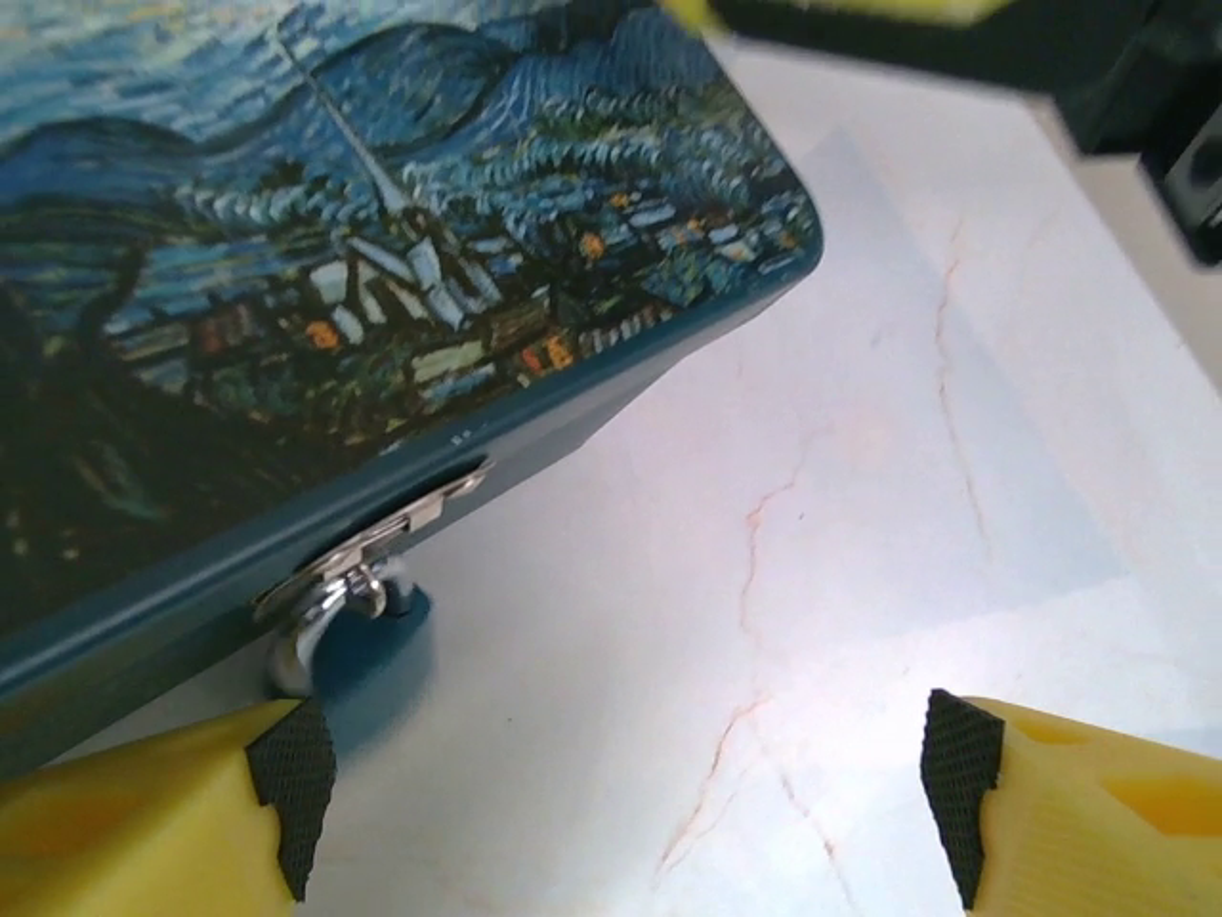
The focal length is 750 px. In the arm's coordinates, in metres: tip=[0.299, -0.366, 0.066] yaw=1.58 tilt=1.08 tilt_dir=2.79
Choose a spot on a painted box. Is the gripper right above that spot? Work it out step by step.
Painted box: at (382, 249)
Spot straight below the gripper: (467, 781)
Gap right in the picture ≈ -0.045 m
Gap up in the picture ≈ 0.037 m
Picture right, in the arm's axes = (cos(yaw), sin(yaw)) = (cos(1.58), sin(1.58)) = (-0.009, 1.000)
Picture up, in the arm's axes = (-sin(yaw), cos(yaw)) = (-1.000, -0.009)
Move = gap right · picture right + gap up · picture up = -0.045 · (-0.009, 1.000) + 0.037 · (-1.000, -0.009) = (-0.037, -0.045) m
Target = tip + move = (0.299, -0.366) + (-0.037, -0.045) = (0.262, -0.411) m
Length of the move = √((-0.037)² + (-0.045)²) = 0.058 m
Lined up (within 0.02 m)? 0.058 ≥ 0.02, so no
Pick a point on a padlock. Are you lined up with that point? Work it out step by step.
Padlock: at (388, 646)
Spot straight below the gripper: (467, 781)
Gap right in the picture ≈ -0.018 m
Gap up in the picture ≈ 0.021 m
Picture right, in the arm's axes = (cos(yaw), sin(yaw)) = (cos(1.58), sin(1.58)) = (-0.009, 1.000)
Picture up, in the arm's axes = (-sin(yaw), cos(yaw)) = (-1.000, -0.009)
Move = gap right · picture right + gap up · picture up = -0.018 · (-0.009, 1.000) + 0.021 · (-1.000, -0.009) = (-0.021, -0.018) m
Target = tip + move = (0.299, -0.366) + (-0.021, -0.018) = (0.278, -0.384) m
Length of the move = √((-0.021)² + (-0.018)²) = 0.028 m
Lined up (within 0.02 m)? 0.028 ≥ 0.02, so no
